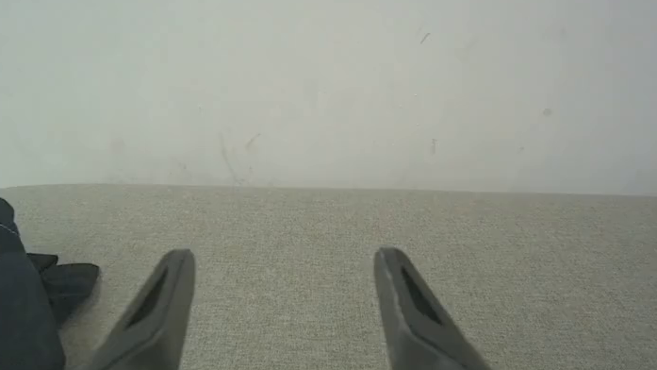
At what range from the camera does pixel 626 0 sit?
493 mm

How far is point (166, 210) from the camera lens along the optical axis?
16.49 inches

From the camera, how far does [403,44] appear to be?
52.2cm

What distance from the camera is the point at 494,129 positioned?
57.1 centimetres

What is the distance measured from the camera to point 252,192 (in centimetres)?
45.9

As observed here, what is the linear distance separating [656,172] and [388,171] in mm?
333

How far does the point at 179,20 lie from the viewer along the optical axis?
0.512 m

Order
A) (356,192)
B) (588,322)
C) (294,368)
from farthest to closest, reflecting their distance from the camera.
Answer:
(356,192), (588,322), (294,368)

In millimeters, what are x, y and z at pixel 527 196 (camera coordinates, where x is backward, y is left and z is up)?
(-461, -192, -12)

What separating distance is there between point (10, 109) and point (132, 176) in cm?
17.1

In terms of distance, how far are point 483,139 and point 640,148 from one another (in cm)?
19.1

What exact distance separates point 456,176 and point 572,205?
0.180 meters

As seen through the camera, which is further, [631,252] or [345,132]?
[345,132]

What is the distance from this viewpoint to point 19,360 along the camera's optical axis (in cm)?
22.2

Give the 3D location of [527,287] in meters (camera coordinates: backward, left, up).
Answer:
(-0.320, -0.134, -0.070)

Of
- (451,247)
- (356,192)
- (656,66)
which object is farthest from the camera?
(656,66)

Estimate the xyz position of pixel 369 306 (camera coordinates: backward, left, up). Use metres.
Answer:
(-0.299, -0.026, -0.079)

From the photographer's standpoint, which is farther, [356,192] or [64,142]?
[64,142]

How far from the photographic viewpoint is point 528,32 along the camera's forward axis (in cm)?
51.2

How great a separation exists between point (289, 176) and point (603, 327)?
1.314 feet

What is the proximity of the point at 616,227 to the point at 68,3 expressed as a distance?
594mm

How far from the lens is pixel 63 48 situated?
1.735ft

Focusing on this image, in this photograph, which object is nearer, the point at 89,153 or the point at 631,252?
the point at 631,252
